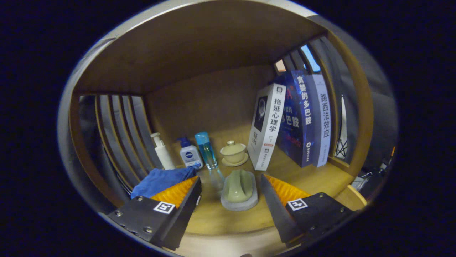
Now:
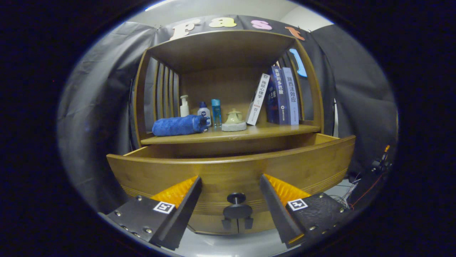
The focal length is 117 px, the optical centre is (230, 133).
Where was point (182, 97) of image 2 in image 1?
[153, 135]
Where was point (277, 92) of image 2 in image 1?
[302, 121]
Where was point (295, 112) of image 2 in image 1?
[326, 151]
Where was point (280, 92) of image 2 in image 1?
[308, 121]
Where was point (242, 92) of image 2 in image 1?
[236, 110]
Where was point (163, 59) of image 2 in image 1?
[107, 88]
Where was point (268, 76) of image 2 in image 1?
[283, 89]
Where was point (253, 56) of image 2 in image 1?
[249, 51]
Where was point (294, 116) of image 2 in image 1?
[323, 156]
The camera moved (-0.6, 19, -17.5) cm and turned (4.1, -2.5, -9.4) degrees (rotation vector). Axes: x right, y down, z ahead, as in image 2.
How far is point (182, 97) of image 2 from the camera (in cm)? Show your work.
Match in image 1: (153, 135)
Lens distortion: too large to triangulate
Depth ≈ 50.7 cm
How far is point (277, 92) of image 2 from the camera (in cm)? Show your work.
Match in image 1: (302, 121)
Lens distortion: too large to triangulate
Depth ≈ 38.6 cm
